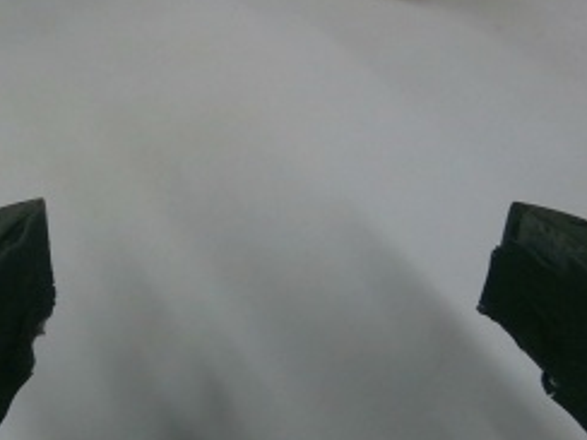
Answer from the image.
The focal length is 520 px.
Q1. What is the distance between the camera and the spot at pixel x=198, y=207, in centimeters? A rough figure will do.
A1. In this image, the depth of the spot at pixel x=198, y=207 is roughly 18 cm.

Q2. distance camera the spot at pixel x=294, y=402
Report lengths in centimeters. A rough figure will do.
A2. Seen from the camera, the spot at pixel x=294, y=402 lies at a depth of 15 cm.

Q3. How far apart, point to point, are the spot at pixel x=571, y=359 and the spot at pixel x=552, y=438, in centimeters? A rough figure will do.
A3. A string stretched from the spot at pixel x=571, y=359 to the spot at pixel x=552, y=438 would measure 9 cm.

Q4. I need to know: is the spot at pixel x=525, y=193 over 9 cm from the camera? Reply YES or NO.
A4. YES

